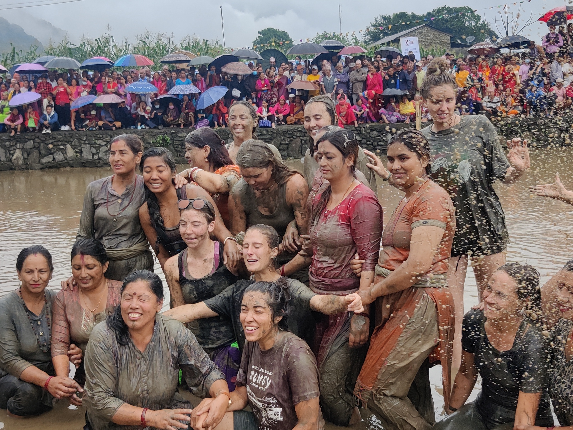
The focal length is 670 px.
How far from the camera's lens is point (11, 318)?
4.16 m

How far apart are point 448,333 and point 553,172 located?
9850 millimetres

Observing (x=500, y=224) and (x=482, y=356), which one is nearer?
(x=482, y=356)

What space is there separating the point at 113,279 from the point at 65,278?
2.30m

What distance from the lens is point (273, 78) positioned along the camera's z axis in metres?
17.0

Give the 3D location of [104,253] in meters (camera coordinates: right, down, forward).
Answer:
(-1.15, 0.25, 4.31)

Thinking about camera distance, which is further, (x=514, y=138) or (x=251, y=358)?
(x=514, y=138)

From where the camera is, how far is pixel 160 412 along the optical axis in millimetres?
3351

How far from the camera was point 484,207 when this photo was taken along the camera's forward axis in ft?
12.9

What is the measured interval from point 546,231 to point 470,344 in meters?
4.87

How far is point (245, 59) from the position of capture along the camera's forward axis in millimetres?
23251

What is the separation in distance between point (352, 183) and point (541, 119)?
1309 centimetres

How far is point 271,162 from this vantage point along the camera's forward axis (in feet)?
13.2

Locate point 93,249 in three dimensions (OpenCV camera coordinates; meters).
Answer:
(-1.19, 0.21, 4.21)

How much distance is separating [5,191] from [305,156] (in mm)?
10611

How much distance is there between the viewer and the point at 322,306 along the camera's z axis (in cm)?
349

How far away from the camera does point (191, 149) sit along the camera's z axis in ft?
15.3

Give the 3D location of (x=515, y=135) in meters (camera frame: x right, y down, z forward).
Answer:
(5.18, -1.79, 14.91)

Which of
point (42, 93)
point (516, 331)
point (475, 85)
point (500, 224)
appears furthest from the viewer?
point (42, 93)

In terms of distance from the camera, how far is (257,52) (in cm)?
2085

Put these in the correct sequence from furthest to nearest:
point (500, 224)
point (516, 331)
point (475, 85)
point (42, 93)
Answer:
1. point (42, 93)
2. point (475, 85)
3. point (500, 224)
4. point (516, 331)

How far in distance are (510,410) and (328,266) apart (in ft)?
3.83

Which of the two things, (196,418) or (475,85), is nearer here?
(196,418)
